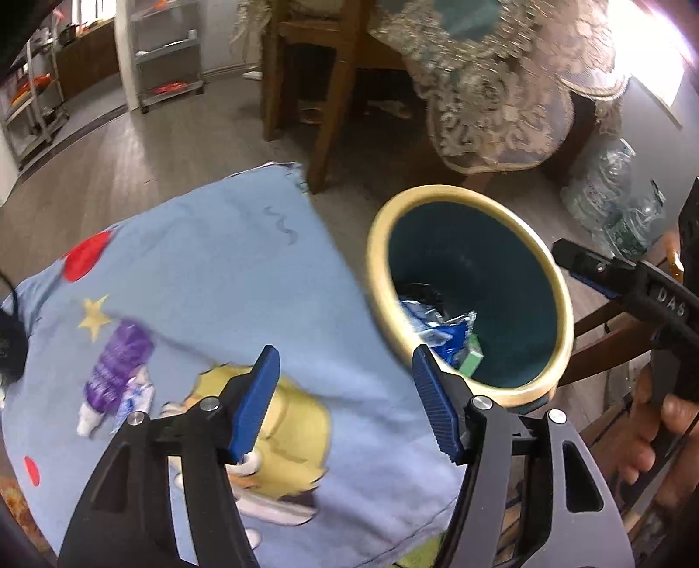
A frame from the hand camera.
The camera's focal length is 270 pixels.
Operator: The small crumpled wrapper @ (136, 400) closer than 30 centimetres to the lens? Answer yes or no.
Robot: Yes.
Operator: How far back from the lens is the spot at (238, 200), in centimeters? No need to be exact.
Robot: 27 centimetres.
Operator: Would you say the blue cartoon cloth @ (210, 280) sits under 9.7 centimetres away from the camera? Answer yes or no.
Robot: No.
